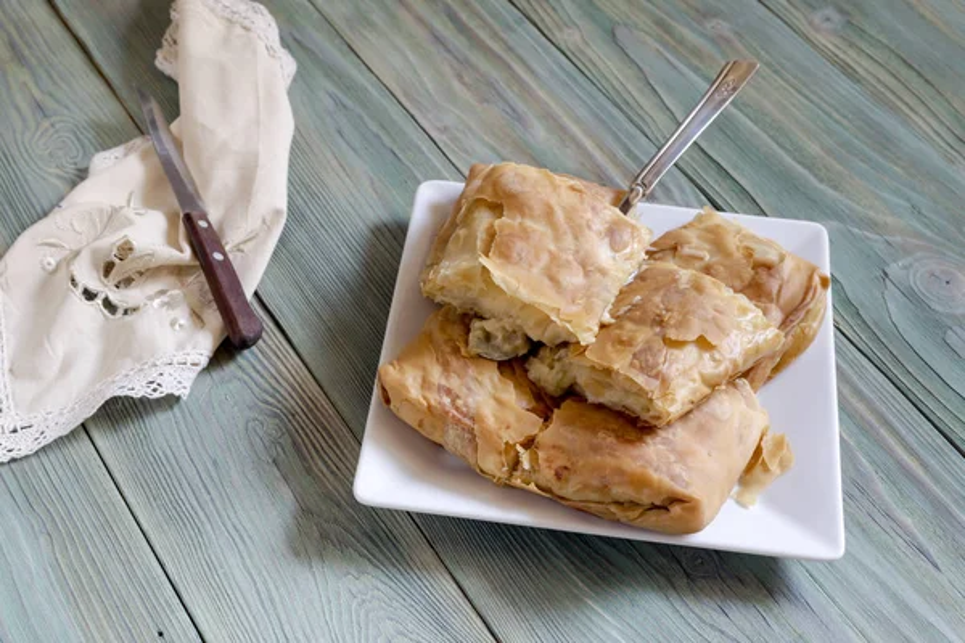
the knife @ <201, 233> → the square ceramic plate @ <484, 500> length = 9 in
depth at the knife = 33 in
